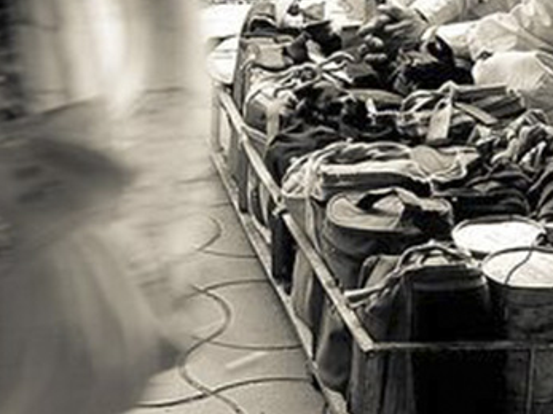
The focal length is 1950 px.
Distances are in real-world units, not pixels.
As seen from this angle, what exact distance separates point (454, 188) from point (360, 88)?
1.79 ft

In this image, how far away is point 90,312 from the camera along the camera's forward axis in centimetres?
152

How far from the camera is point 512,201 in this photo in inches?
140

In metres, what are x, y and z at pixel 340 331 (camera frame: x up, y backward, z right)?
(-0.21, -3.30, 0.11)

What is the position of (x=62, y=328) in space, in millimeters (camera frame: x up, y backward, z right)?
(-94, -1504, -165)

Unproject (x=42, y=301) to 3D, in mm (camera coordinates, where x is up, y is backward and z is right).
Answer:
(-73, -1492, -180)

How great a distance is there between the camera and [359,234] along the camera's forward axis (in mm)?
3285

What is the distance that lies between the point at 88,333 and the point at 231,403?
195 cm

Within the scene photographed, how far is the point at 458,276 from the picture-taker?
3.15m

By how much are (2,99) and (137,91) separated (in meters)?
0.15

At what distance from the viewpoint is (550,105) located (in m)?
4.02

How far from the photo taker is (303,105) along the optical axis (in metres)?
3.87

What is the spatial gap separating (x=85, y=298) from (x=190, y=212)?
0.60ft

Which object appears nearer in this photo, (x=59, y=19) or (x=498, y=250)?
(x=59, y=19)

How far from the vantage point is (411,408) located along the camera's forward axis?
3161 millimetres

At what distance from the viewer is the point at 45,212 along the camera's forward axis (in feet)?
4.88

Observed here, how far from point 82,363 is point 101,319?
38mm

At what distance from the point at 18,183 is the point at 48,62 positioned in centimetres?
11

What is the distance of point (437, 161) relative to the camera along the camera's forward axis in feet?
12.0
